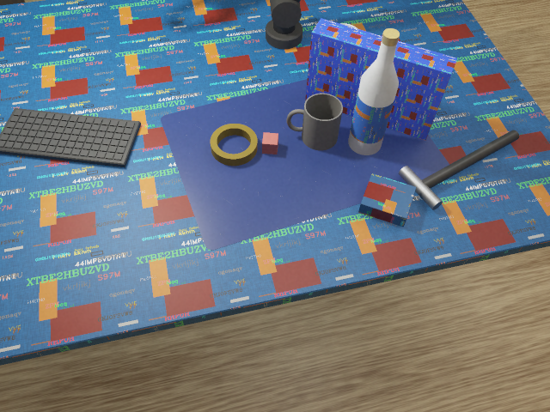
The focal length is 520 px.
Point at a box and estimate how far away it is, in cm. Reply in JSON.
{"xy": [388, 200], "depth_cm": 107.1}
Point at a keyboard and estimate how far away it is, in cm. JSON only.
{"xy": [69, 137], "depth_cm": 117.3}
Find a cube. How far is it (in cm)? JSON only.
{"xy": [270, 143], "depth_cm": 115.0}
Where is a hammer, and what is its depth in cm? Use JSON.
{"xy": [453, 169], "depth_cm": 113.2}
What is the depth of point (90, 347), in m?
1.548
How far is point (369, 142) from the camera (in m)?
1.146
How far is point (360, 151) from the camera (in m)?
1.174
